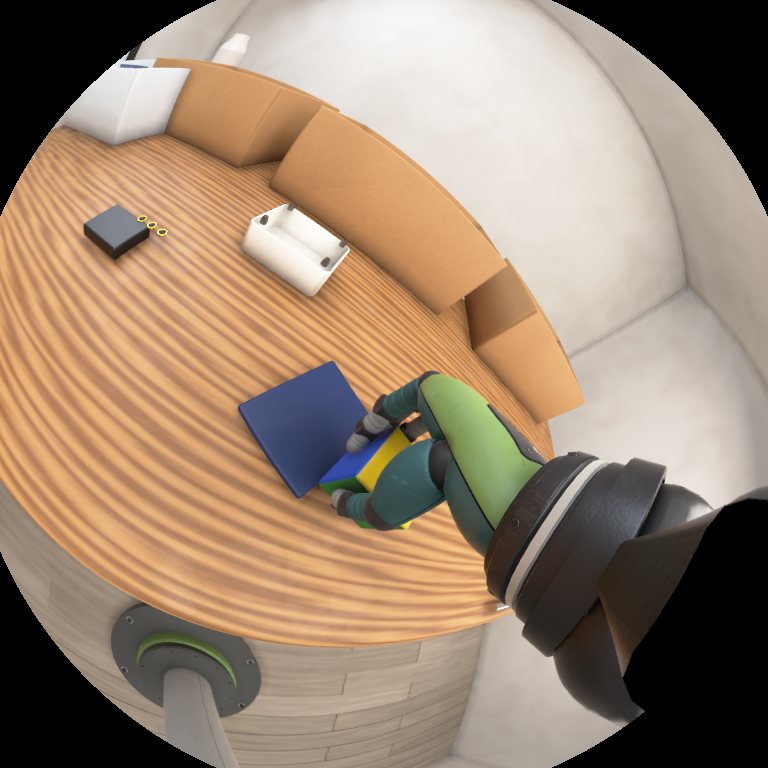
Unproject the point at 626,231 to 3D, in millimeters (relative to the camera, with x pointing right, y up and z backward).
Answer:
(1652, 1039, -911)

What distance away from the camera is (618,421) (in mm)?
1222

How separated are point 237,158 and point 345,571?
27.55 inches

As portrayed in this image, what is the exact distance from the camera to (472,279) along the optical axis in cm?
46.7

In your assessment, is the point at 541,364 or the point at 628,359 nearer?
the point at 541,364

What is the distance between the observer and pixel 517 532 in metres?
0.052

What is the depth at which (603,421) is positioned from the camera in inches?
52.33

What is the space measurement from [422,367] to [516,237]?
145.0cm

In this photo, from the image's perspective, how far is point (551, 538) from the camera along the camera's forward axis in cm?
4.4

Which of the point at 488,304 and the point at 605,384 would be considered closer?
the point at 488,304

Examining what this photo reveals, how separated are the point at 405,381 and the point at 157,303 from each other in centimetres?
34.0

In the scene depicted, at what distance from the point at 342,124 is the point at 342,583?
2.095 ft

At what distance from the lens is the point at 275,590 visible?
14.7 cm

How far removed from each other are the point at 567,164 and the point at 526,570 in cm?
183.4

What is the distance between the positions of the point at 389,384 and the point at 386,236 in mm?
297

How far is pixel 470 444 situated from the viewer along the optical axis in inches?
3.36

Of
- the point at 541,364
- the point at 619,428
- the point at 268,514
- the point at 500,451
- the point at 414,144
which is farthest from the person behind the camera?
the point at 619,428

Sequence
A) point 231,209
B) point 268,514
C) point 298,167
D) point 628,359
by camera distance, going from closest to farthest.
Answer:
point 268,514 → point 231,209 → point 298,167 → point 628,359

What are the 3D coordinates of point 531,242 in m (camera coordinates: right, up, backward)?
(0.948, 0.909, -1.252)

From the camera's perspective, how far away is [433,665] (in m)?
0.757

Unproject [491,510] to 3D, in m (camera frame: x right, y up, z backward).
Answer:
(0.033, -0.038, -0.065)

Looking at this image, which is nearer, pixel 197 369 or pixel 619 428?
pixel 197 369

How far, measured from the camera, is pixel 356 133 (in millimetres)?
276
